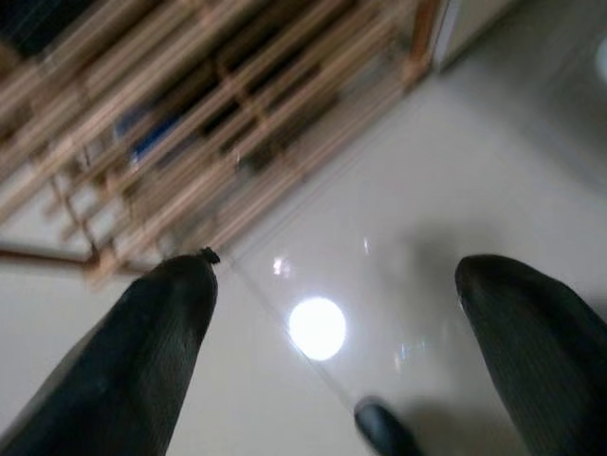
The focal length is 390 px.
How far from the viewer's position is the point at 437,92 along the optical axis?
0.811 meters

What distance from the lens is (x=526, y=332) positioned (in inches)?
2.81

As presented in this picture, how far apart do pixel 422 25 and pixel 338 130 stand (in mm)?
239

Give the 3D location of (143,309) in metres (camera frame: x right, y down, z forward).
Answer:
(-0.029, 0.015, 0.069)

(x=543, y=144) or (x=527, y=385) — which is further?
(x=543, y=144)

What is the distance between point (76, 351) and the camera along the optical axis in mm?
61

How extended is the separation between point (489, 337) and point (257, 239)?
65.7cm

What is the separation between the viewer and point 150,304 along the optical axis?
7.0cm

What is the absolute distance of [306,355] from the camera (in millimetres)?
688

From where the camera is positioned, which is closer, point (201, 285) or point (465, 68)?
point (201, 285)

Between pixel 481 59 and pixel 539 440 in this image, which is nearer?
pixel 539 440

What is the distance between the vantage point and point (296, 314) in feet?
2.304

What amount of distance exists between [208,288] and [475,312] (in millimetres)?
64

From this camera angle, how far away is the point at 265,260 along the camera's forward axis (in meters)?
0.723

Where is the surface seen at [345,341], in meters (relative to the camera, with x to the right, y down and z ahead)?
(0.069, 0.202, 0.681)

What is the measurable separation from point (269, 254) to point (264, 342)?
162 millimetres

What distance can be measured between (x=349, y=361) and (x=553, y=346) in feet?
2.126

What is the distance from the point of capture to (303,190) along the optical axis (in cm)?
72.9

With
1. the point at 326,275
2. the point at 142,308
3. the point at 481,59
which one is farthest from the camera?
the point at 481,59

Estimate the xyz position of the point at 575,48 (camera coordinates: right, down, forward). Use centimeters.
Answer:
(60.8, -40.5, 86.4)

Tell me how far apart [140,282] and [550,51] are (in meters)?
1.063

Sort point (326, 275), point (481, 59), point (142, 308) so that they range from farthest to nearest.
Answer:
1. point (481, 59)
2. point (326, 275)
3. point (142, 308)

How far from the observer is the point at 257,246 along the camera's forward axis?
0.728 meters
